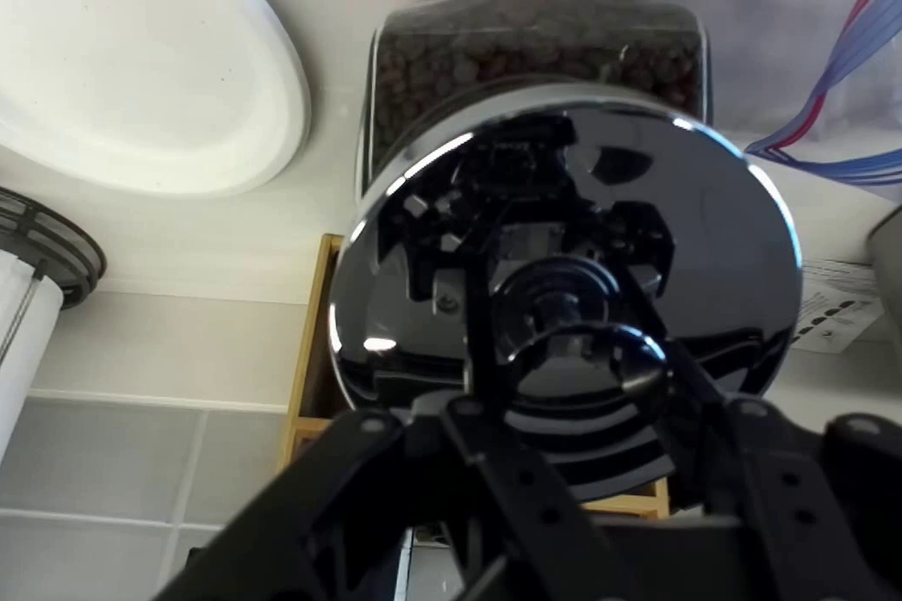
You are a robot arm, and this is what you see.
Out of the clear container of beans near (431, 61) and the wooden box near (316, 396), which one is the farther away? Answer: the wooden box
